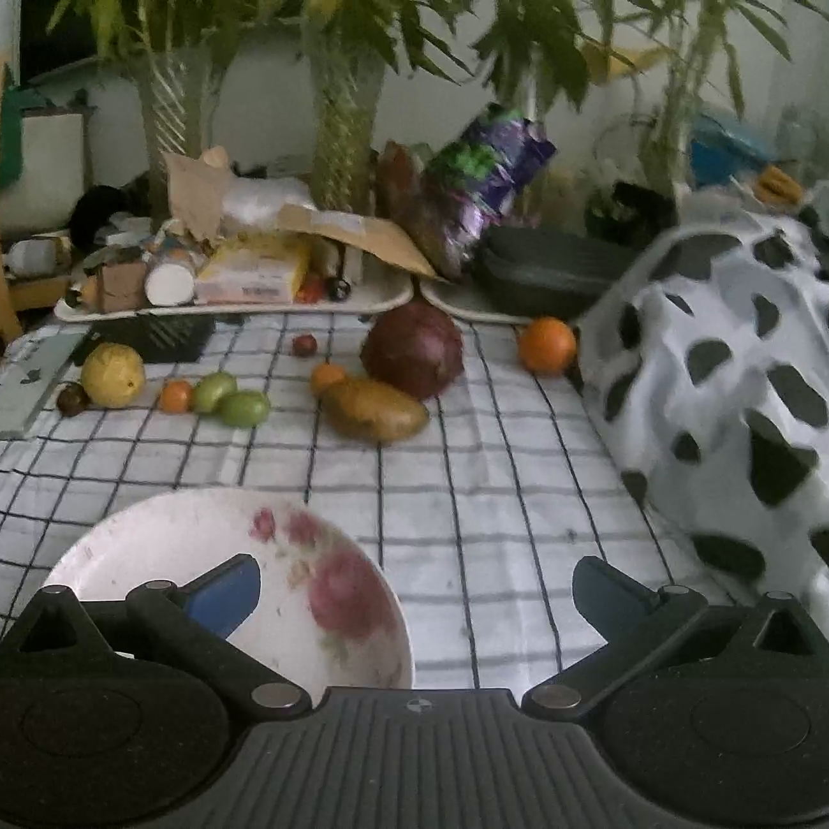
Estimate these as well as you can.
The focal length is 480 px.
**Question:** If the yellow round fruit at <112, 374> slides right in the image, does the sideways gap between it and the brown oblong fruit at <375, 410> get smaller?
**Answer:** Yes.

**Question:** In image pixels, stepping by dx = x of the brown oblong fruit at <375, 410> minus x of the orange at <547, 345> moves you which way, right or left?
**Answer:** Left.

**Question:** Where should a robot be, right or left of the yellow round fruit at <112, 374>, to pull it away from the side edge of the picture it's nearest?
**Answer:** Right.

